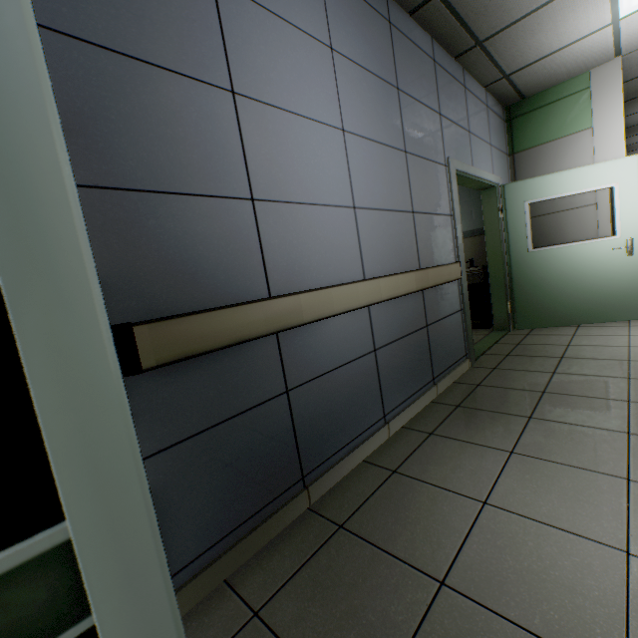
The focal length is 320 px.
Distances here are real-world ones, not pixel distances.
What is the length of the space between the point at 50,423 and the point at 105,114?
4.02 ft

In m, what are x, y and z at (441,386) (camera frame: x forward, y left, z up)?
(2.93, -1.12, -0.62)

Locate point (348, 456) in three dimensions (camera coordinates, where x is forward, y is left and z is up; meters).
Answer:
(1.97, -0.18, -0.85)

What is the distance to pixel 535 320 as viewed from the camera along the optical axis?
4.48m

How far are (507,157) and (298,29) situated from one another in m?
4.40

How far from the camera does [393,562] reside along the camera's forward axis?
131 cm

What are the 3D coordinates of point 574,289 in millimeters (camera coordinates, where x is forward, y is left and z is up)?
(4273, -3425, 394)

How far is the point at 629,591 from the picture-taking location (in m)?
1.07

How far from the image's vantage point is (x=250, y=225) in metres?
1.53

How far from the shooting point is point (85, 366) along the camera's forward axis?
36cm

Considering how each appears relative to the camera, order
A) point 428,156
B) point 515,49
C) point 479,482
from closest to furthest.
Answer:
point 479,482, point 428,156, point 515,49

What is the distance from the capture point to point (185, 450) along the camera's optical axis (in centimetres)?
128

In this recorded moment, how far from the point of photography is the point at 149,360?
114 centimetres

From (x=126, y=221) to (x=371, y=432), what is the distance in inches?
72.8

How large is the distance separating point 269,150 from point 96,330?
1.53 meters

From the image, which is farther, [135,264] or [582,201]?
[582,201]

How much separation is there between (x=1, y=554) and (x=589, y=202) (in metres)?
6.04

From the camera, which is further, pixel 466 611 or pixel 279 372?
pixel 279 372

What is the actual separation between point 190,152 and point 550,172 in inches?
208

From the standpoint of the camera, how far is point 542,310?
4430 mm

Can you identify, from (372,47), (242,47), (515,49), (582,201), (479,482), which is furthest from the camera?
(582,201)

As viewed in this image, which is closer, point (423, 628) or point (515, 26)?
point (423, 628)

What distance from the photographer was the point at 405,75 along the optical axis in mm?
2664
